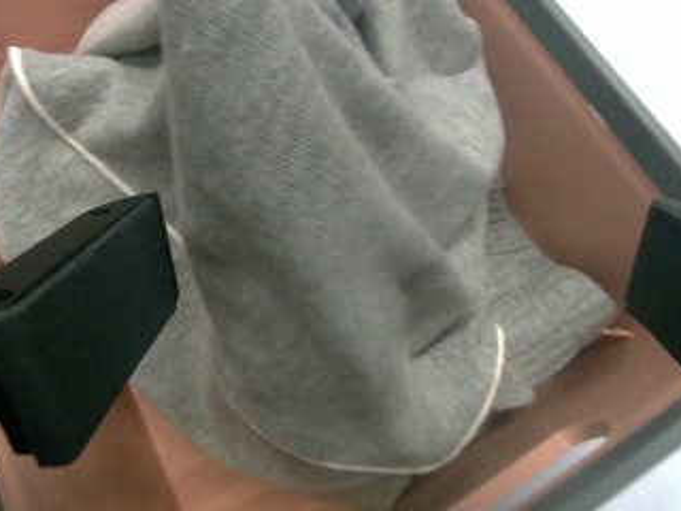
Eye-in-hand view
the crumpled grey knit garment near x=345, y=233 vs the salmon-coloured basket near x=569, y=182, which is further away The salmon-coloured basket.
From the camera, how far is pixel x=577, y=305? Approx. 14.9 centimetres.
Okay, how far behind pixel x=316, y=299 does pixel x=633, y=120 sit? Approx. 3.6 centimetres.
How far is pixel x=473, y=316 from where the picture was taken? Approx. 14.9 centimetres.
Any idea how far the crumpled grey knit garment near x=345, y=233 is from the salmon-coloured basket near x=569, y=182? Approx. 10.7 centimetres.
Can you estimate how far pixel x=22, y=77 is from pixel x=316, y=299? Approx. 10.0 centimetres.
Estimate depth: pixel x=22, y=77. Approx. 12.4 centimetres.
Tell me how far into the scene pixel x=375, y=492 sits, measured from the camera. Approx. 13.0 centimetres.
